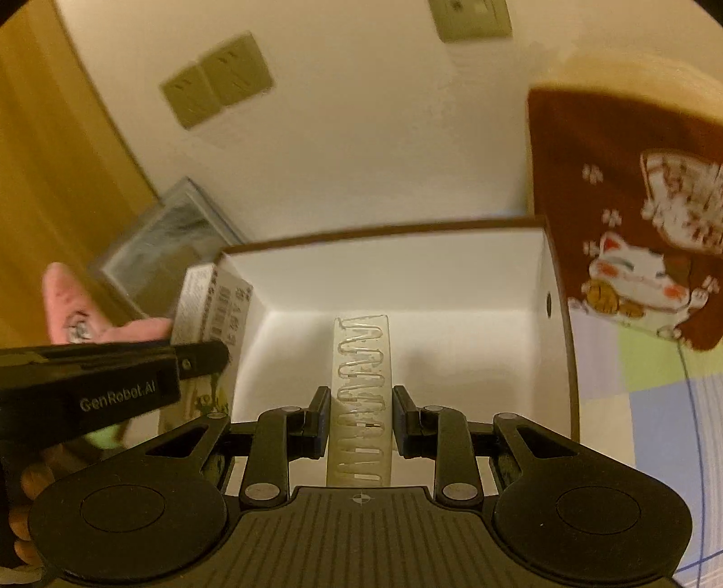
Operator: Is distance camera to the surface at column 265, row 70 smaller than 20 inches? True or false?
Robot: True
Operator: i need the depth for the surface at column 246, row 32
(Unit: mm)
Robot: 291 millimeters
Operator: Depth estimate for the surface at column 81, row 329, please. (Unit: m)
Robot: 0.314 meters
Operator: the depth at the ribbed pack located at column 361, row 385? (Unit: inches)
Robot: 5.1 inches
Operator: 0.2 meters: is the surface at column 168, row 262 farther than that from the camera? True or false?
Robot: True
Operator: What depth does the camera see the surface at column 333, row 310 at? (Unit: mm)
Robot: 400 millimeters
